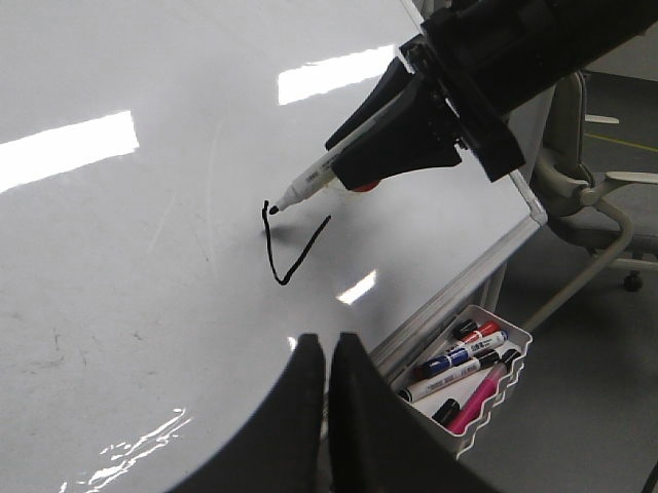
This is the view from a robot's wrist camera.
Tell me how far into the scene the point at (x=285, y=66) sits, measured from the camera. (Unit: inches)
15.9 inches, roughly.
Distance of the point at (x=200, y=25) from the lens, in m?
The depth is 0.363 metres.
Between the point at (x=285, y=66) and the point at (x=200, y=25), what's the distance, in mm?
Looks like 71 millimetres.
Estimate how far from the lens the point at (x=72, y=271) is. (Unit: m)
About 0.251 metres.
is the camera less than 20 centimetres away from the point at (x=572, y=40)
No.
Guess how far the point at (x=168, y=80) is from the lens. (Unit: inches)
I'd estimate 12.9 inches.
